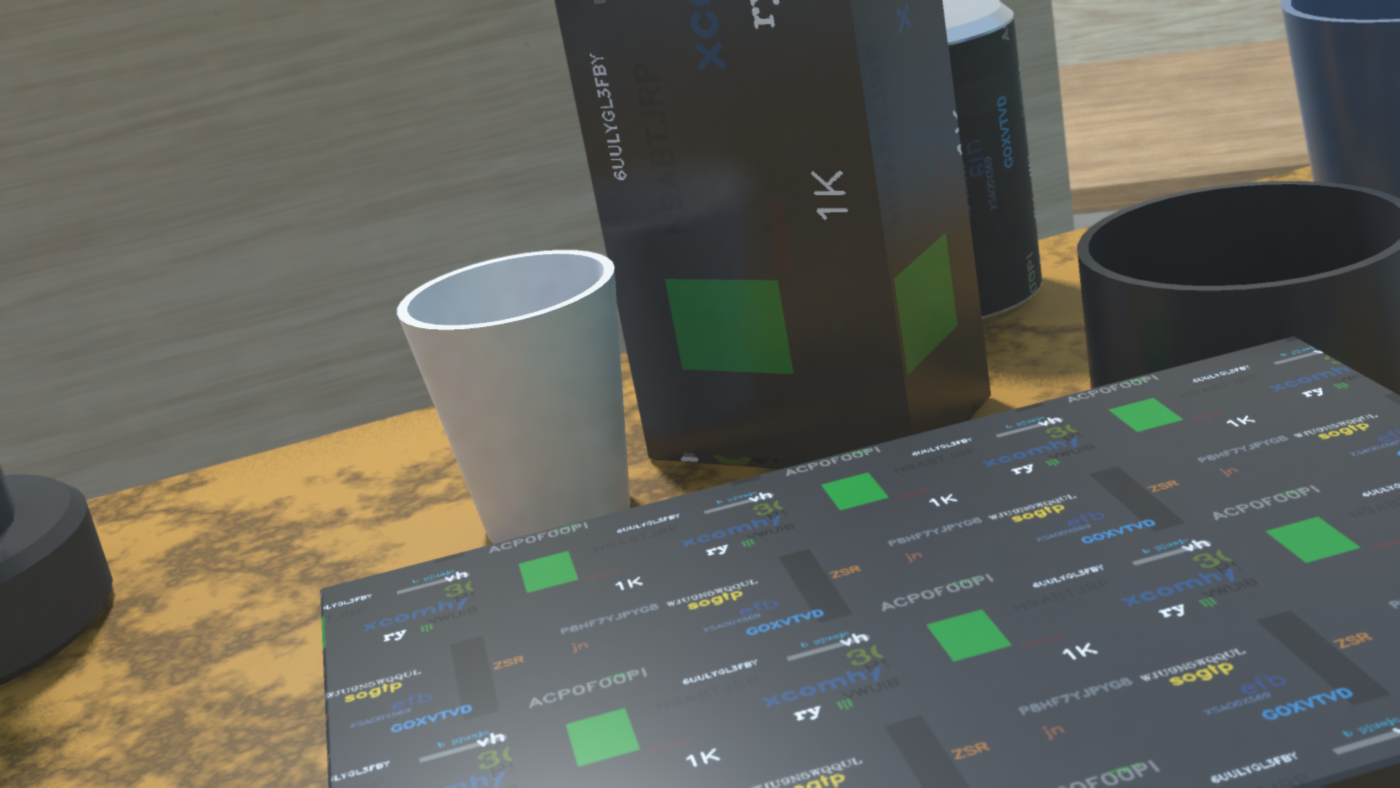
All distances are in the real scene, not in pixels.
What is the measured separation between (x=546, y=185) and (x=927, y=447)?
0.578 metres

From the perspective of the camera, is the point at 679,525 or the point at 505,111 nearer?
the point at 679,525

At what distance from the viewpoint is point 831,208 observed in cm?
50.4

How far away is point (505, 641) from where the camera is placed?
33.6cm

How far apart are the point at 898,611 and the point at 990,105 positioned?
32.8cm

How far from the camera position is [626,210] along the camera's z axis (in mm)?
540

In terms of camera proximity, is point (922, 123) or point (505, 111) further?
point (505, 111)

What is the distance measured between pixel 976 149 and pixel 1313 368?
0.792ft

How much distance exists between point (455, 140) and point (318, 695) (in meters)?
0.491

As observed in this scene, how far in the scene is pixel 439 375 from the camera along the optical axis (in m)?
0.507

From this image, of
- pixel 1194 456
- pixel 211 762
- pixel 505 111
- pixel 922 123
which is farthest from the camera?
pixel 505 111

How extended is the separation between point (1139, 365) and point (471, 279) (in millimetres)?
214

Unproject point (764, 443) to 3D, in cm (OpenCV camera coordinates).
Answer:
(2.0, 1.6, 55.1)

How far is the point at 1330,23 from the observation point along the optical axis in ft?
1.724

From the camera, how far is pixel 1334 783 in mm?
255

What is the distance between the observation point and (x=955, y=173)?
0.542 metres

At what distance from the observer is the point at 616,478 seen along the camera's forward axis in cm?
53.2

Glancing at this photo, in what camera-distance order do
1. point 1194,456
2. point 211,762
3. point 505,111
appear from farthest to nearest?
point 505,111 > point 211,762 > point 1194,456

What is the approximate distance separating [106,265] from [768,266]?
0.481 meters

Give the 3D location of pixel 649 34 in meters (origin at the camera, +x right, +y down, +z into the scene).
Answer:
(-0.015, -0.106, 0.510)

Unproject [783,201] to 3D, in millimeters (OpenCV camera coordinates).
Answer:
(25, -57, 511)

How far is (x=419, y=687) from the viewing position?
32.6cm
